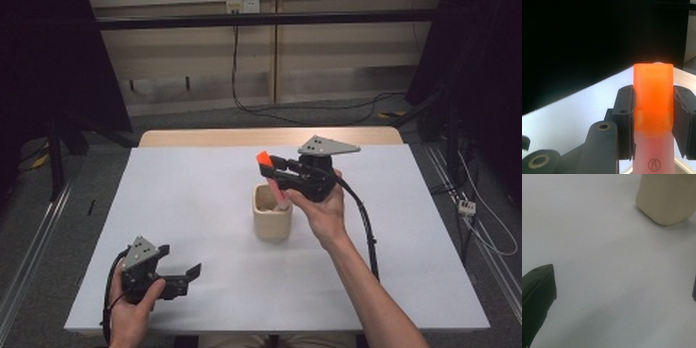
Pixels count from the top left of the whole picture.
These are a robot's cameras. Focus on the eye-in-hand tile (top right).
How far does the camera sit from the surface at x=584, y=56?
around 33.3 inches
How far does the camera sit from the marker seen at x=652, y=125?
around 3.4 inches
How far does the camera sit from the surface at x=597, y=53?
around 34.4 inches
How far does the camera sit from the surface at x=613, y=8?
around 32.6 inches
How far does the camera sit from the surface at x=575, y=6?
around 29.4 inches
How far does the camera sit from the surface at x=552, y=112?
around 18.0 inches
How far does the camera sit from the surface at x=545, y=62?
around 30.3 inches
